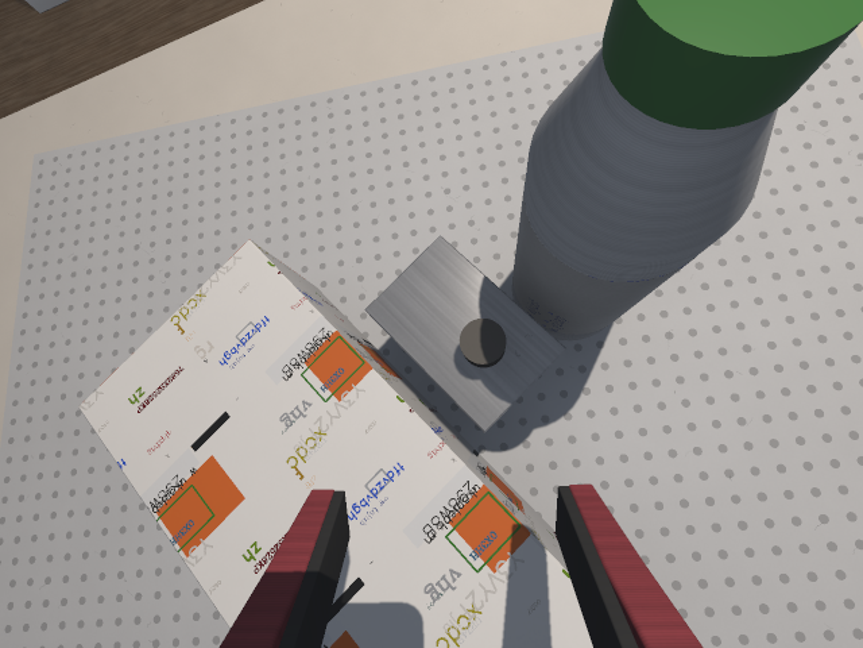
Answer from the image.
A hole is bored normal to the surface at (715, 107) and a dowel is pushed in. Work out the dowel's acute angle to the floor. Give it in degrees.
0 degrees
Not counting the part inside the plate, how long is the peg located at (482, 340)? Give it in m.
0.011m
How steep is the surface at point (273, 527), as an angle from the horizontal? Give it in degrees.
0 degrees
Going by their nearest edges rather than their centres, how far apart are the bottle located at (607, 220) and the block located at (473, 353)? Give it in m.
0.006m
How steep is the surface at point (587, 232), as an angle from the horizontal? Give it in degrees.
68 degrees
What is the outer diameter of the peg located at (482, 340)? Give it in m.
0.015m
